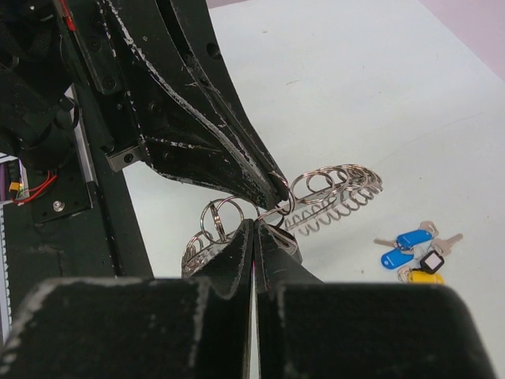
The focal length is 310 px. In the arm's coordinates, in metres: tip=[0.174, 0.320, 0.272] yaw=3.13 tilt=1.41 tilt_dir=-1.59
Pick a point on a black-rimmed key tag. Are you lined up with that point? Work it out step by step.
Black-rimmed key tag: at (432, 260)
Spot straight below the gripper: (244, 311)
Error right in the picture ~ 0.245 m
Error up in the picture ~ 0.062 m
Picture right, in the arm's axes = (cos(yaw), sin(yaw)) = (cos(3.13), sin(3.13)) = (-1.000, 0.012)
Picture up, in the arm's axes = (-sin(yaw), cos(yaw)) = (-0.012, -1.000)
Move = error right * picture right + error up * picture up = 0.245 * (-1.000, 0.012) + 0.062 * (-0.012, -1.000) = (-0.246, -0.059) m
Goal = tip + move = (0.174, 0.320) + (-0.246, -0.059) = (-0.072, 0.261) m
Length of the move = sqrt((-0.246)**2 + (-0.059)**2) = 0.253 m
Lined up (within 0.02 m)? 0.253 >= 0.02, so no
